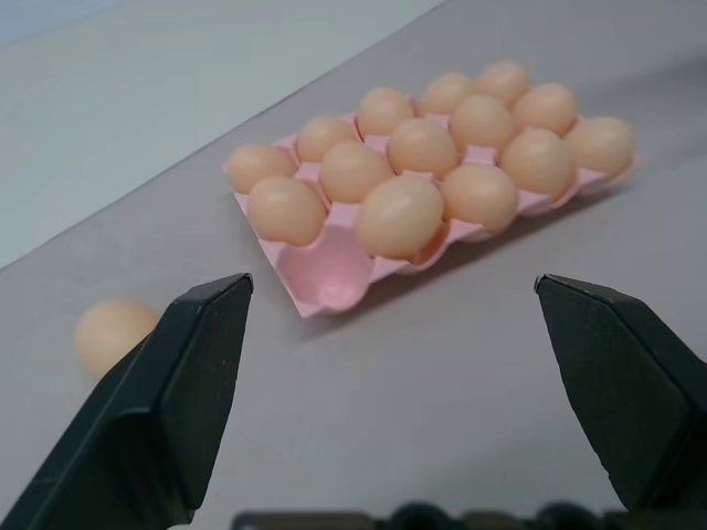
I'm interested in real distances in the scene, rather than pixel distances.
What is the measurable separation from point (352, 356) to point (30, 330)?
0.576 ft

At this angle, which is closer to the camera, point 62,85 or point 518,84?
point 518,84

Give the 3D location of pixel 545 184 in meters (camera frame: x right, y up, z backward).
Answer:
(0.103, 0.044, -0.234)

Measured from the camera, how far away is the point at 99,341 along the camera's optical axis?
189 mm

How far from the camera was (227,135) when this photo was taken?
344mm

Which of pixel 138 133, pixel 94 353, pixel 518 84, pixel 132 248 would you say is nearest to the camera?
pixel 94 353

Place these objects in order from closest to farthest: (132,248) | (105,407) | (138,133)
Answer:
1. (105,407)
2. (132,248)
3. (138,133)

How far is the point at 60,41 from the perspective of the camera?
1.656ft

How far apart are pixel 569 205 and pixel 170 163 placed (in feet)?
0.91

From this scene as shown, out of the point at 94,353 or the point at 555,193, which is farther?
the point at 555,193

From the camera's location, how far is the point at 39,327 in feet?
0.77

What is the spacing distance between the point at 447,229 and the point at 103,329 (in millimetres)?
168

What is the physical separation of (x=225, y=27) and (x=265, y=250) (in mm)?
391

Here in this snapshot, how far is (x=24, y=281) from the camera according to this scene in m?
0.26

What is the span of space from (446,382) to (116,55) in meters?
0.49

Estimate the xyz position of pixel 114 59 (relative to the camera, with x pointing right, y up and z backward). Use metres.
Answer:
(-0.255, 0.222, -0.458)

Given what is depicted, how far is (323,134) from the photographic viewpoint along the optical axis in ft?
0.86

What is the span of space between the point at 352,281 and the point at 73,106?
1.134 ft

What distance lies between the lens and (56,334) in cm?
23.0

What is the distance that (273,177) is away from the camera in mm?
236

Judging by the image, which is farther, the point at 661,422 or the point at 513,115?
the point at 513,115

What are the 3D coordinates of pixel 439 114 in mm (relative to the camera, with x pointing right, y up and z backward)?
(57, 101, -288)

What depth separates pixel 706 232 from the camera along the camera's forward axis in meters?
0.25
